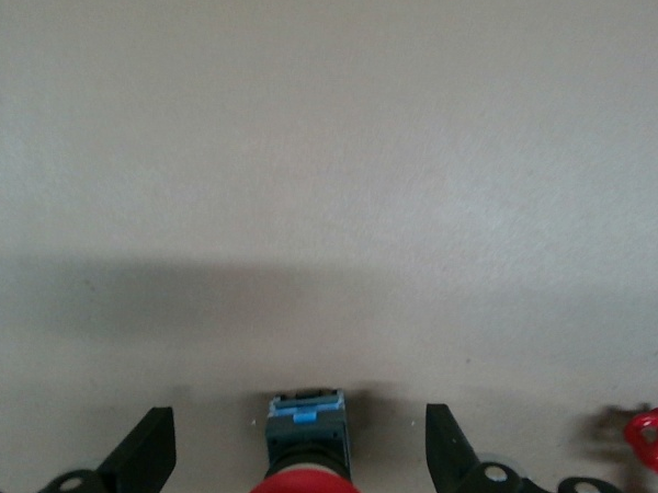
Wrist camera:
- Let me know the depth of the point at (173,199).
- 18.0 cm
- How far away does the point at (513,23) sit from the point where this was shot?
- 18.2 cm
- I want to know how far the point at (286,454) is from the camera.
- 13.5 cm
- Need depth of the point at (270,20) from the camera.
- 18.1 cm
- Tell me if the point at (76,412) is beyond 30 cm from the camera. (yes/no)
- no
